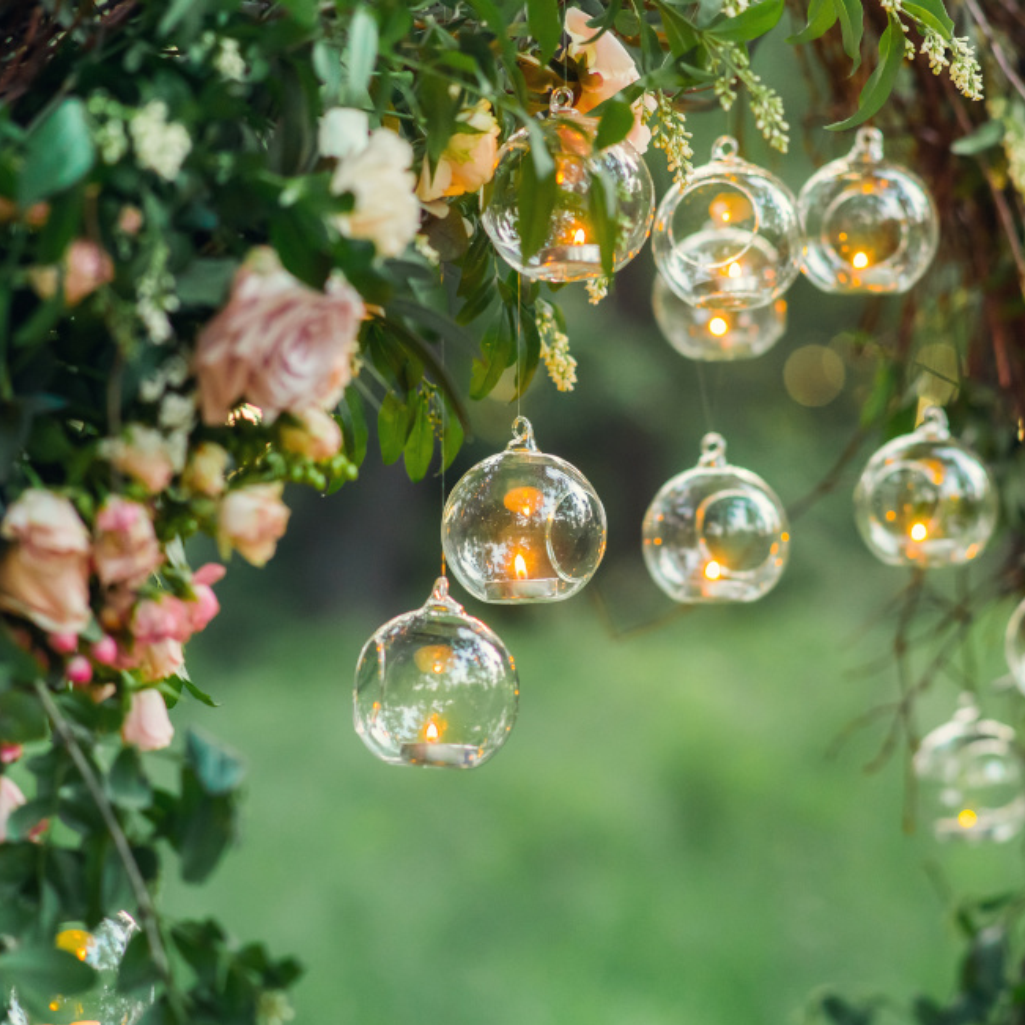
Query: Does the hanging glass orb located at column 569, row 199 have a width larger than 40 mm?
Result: Yep
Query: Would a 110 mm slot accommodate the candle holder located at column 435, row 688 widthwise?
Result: Yep
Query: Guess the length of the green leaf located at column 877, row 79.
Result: About 54 mm
